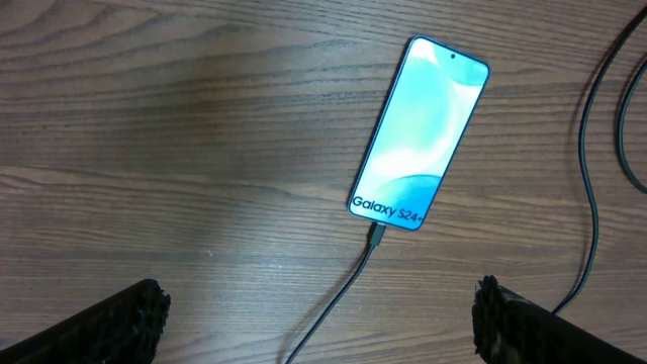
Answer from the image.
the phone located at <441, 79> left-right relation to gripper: right
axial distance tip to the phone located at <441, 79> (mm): 214
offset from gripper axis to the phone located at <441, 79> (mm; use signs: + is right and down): (98, -30)
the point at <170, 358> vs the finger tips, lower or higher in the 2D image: lower
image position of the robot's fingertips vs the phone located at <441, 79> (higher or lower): lower
